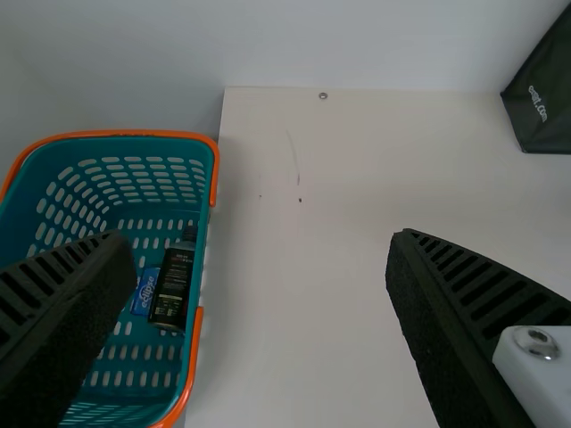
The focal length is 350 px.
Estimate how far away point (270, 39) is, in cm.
52.5
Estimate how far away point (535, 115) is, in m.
0.522
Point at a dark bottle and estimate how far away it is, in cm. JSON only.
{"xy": [169, 307], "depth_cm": 50.2}
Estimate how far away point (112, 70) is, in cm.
57.8
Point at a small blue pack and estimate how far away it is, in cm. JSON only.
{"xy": [145, 289], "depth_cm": 55.7}
